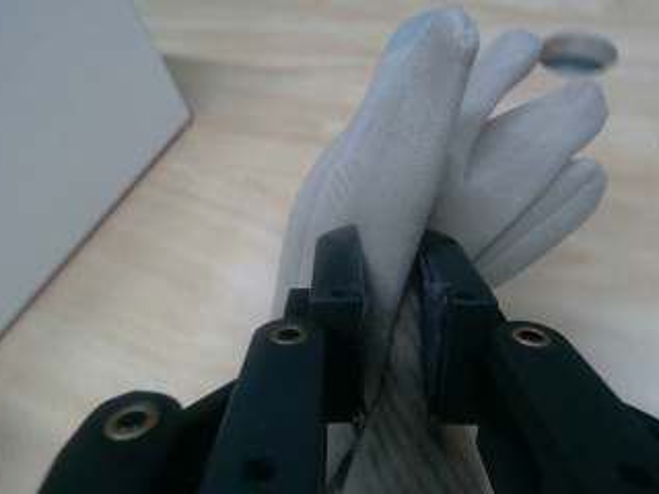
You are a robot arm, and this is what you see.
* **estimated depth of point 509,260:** 12.9 cm.
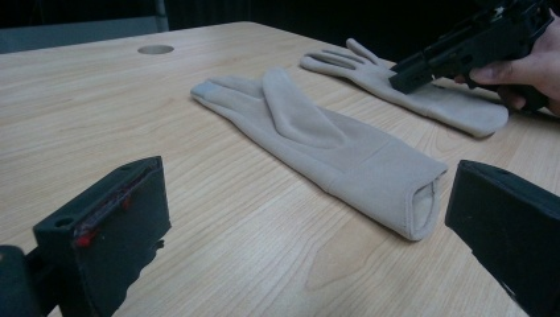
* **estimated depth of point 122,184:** 7.1 cm.
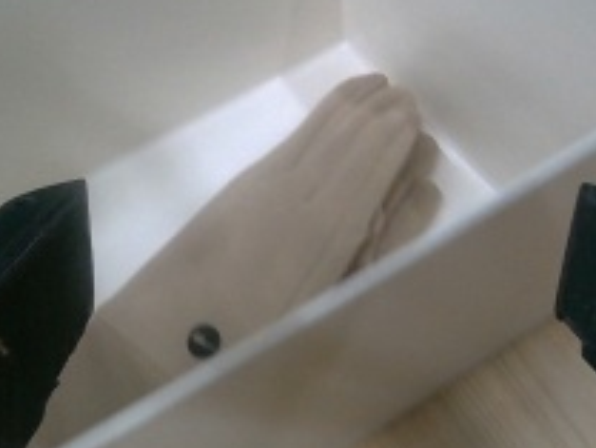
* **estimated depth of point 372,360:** 19.3 cm.
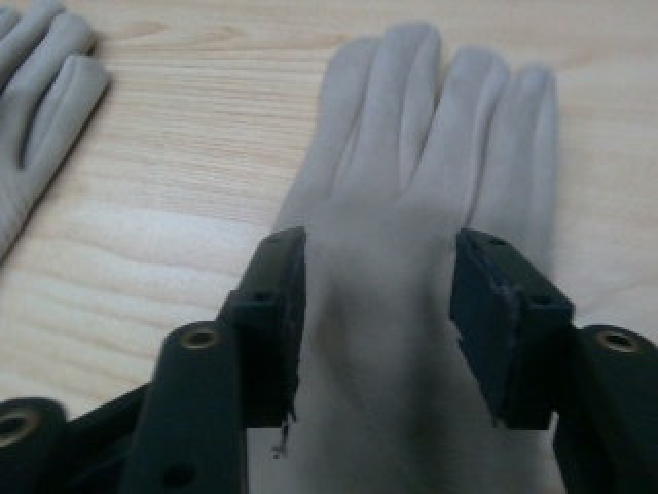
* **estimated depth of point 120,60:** 19.5 cm.
